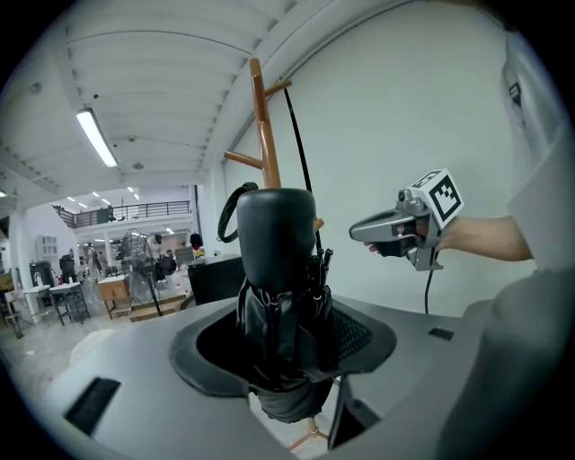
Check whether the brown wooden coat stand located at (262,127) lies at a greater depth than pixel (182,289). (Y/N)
N
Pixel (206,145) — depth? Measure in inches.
81 in
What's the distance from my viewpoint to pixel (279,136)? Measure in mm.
1073 mm
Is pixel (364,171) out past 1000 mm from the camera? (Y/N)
N
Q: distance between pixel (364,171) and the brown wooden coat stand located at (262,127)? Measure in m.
0.62 m
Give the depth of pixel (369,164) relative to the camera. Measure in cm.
62 cm
